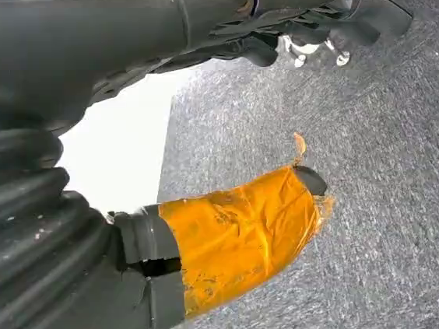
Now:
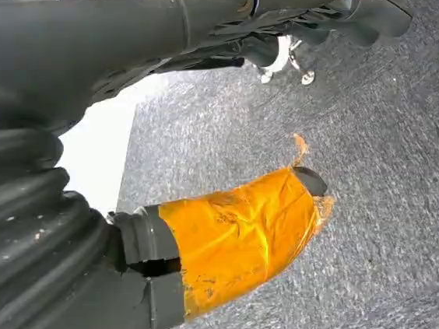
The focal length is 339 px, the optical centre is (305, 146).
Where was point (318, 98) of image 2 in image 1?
[355, 78]
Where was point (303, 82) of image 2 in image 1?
[338, 63]
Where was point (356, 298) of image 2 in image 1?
[402, 283]
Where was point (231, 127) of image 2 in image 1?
[266, 114]
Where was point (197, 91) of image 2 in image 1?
[230, 79]
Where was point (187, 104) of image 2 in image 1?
[222, 93]
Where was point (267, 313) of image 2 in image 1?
[308, 298]
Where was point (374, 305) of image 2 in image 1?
[423, 290]
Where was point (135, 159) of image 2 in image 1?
[173, 149]
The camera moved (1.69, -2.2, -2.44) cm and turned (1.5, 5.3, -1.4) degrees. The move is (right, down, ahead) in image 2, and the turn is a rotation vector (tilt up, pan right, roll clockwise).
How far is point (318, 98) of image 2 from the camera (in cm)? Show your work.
Match in image 1: (355, 78)
Lens distortion: small
With the camera's turn undone = (355, 78) rotated by (-1.5, -5.3, 1.4) degrees = (325, 89)
Disparity in y = 89 - 98 = -9 px, too small to triangulate
Depth ≈ 98.4 cm
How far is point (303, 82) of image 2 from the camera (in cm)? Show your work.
Match in image 1: (338, 63)
Lens distortion: small
With the camera's turn undone = (338, 63) rotated by (-1.5, -5.3, 1.4) degrees = (308, 73)
Disparity in y = 73 - 82 = -9 px, too small to triangulate
Depth ≈ 106.1 cm
